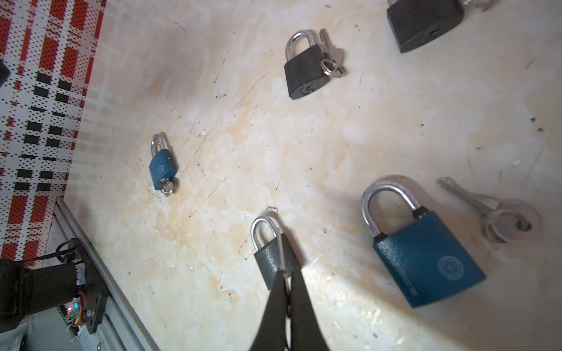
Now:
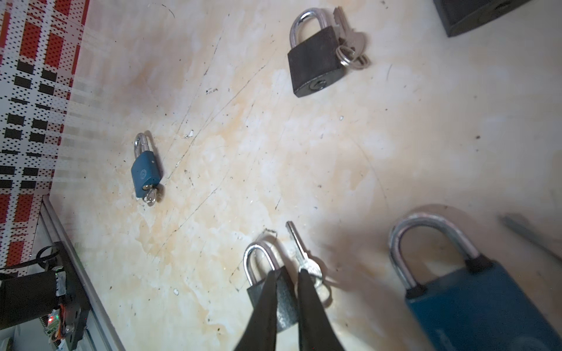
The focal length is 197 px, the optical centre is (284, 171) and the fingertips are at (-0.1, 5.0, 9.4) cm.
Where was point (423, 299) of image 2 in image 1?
[383, 240]
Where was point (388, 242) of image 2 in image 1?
[361, 205]
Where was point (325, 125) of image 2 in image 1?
[314, 121]
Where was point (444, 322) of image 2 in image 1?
[397, 254]
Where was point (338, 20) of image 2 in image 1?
[323, 39]
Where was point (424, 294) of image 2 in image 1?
[385, 238]
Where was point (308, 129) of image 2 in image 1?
[301, 124]
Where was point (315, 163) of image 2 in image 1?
[307, 151]
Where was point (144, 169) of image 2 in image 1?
[162, 164]
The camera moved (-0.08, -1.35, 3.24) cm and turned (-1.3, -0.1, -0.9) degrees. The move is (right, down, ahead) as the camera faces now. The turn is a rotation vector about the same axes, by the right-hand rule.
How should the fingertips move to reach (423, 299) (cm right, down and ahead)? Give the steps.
Match in image 1: (383, 240)
Lens distortion: small
Without the rotation = (383, 240) rotated by (1.3, 0.1, 0.9) degrees = (382, 237)
Shift in y = 237 − 299 = -62 px
Pixels from centre = 237 − 171 = 66 px
Depth = (focal length × move down − pixels from centre × move ahead) / shift = (197 × (-1.35) − 66 × 3.24) / (-62) = (-265.95 − 213.84) / (-62) = -479.79 / (-62) = 7.7 cm
Right of the camera ≈ 5.5 cm
Down from the camera ≈ 4.7 cm
From the fingertips = (right, down, depth) − fingertips = (5.5, 4.7, 7.7) − (-0.1, 5.0, 9.4) = (5.6, -0.3, -1.7) cm
Is that point where the fingertips would close? no
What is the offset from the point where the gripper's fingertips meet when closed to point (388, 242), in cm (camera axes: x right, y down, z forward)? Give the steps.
Match in image 1: (361, 205)
Lens distortion: small
Without the rotation = (361, 205) rotated by (1.3, 0.1, 0.9) degrees = (361, 202)
Shift in y = 202 − 242 = -40 px
Pixels from centre = 202 − 171 = 31 px
Depth = (focal length × move down − pixels from centre × move ahead) / shift = (197 × (-1.35) − 31 × 3.24) / (-40) = (-265.95 − 100.44) / (-40) = -366.39 / (-40) = 9.2 cm
Right of the camera ≈ 4.8 cm
Down from the camera ≈ 3.1 cm
From the fingertips = (right, down, depth) − fingertips = (4.8, 3.1, 9.2) − (-0.1, 5.0, 9.4) = (4.9, -1.9, -0.2) cm
Is that point where the fingertips would close? no
